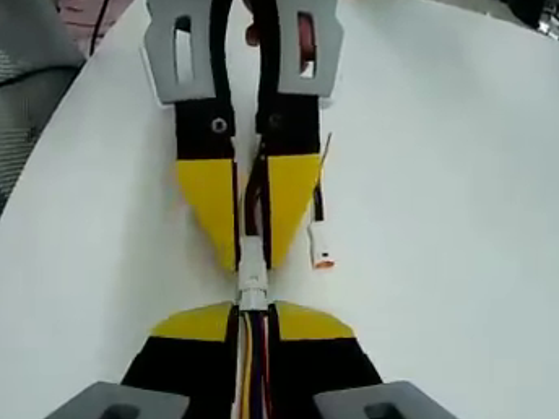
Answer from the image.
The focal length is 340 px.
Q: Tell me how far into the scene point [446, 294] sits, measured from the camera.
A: 176 mm
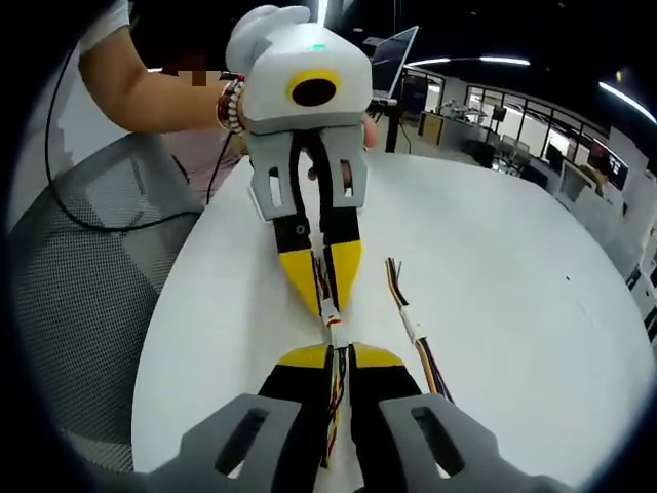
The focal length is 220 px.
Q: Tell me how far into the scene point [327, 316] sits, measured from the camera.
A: 145 mm
